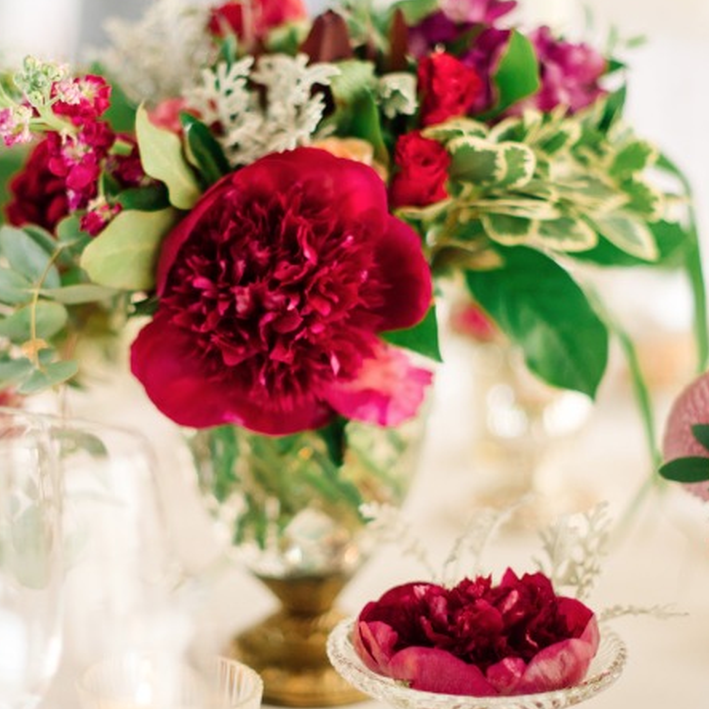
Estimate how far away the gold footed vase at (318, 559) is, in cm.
100.2
